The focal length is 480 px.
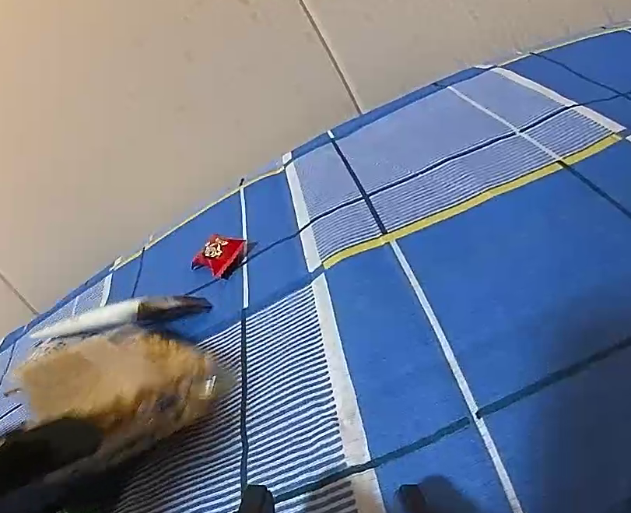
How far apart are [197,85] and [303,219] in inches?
7.86

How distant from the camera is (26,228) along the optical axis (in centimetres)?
42.3

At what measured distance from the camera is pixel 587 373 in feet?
0.393

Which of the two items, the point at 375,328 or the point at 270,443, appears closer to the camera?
the point at 270,443

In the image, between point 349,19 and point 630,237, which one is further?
point 349,19

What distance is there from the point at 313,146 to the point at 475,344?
0.824 feet

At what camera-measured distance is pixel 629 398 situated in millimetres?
107

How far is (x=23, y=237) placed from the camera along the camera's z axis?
426mm

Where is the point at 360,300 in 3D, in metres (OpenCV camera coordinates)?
(0.019, 0.018, 0.196)

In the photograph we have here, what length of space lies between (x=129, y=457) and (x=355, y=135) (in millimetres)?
262

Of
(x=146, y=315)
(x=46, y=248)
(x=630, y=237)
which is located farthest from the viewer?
(x=46, y=248)

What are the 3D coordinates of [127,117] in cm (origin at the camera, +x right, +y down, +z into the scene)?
(-16.5, -13.2, 39.5)

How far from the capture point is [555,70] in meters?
0.291

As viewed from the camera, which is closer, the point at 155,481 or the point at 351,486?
the point at 351,486

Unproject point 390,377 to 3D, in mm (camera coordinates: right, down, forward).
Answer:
(25, 40, 156)

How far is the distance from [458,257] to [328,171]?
0.483 feet

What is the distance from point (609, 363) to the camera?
0.118m

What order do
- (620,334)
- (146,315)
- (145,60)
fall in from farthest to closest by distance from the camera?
(145,60) → (146,315) → (620,334)

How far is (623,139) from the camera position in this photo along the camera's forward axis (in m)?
0.202

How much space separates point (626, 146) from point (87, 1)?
0.405 metres

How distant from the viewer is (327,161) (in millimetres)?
329

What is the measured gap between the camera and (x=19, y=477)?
11.8cm

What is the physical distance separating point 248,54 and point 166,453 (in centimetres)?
33.1
